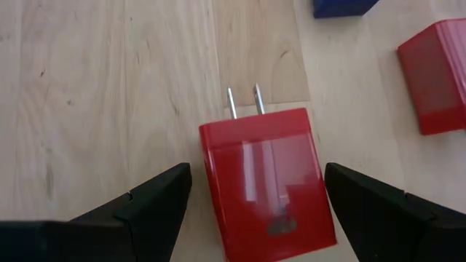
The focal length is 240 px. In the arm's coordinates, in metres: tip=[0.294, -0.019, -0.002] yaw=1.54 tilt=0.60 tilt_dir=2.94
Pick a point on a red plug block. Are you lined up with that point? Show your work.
Red plug block: pixel (266, 182)
Spot straight below the gripper: (257, 171)
Offset right in the picture ≈ -0.002 m
Offset up in the picture ≈ -0.006 m
Picture right, in the arm's axes = (cos(yaw), sin(yaw)) = (cos(1.54), sin(1.54)) = (0.031, 1.000)
Picture up, in the arm's axes = (-sin(yaw), cos(yaw)) = (-1.000, 0.031)
Move = offset right * picture right + offset up * picture up = -0.002 * (0.031, 1.000) + (-0.006) * (-1.000, 0.031) = (0.006, -0.002) m
Goal = tip + move = (0.294, -0.019) + (0.006, -0.002) = (0.300, -0.021) m
Length of the move = sqrt(0.006^2 + (-0.002)^2) = 0.006 m
Lined up (within 0.02 m)? 0.006 < 0.02, so yes
